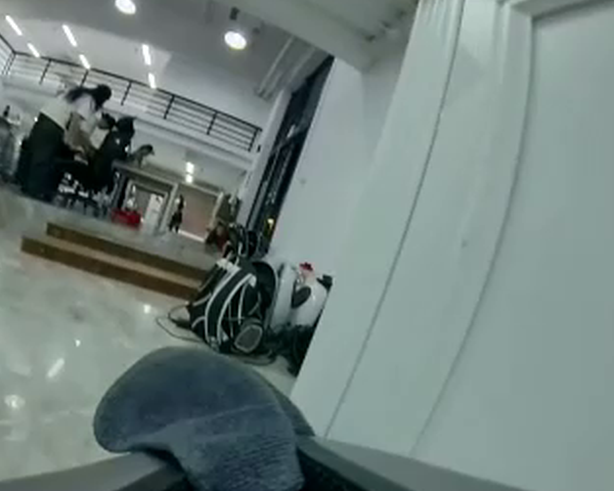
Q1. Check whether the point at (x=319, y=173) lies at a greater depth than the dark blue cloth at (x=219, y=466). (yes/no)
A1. yes

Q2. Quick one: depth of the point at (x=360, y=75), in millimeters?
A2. 2860 mm

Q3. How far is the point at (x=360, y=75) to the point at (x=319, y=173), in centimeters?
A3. 108.7 cm

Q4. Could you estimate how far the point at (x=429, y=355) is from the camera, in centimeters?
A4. 11.6 cm

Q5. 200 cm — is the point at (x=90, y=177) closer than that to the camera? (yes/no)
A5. no

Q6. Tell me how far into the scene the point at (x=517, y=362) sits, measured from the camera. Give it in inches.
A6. 3.4 in

